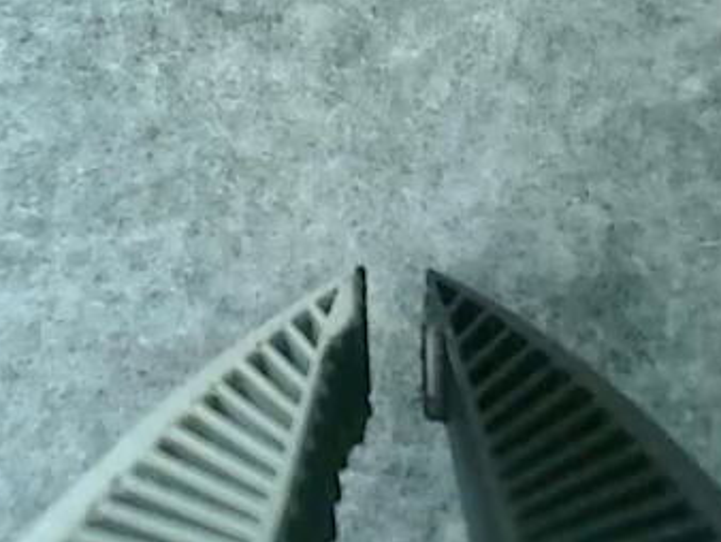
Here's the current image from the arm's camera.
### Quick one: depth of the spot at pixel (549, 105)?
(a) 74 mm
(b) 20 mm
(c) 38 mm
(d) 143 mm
d

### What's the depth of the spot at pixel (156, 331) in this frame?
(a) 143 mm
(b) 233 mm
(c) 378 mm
a

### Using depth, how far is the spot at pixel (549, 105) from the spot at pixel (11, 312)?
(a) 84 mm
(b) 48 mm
a

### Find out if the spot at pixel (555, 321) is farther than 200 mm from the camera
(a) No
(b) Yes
a

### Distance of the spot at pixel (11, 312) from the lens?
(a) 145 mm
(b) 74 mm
a

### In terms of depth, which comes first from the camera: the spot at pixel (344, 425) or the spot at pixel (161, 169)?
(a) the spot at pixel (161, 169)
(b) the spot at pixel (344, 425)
b

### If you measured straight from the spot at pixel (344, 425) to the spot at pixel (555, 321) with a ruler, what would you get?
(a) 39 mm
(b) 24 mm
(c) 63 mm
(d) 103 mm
a

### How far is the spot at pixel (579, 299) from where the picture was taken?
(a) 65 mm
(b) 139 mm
b

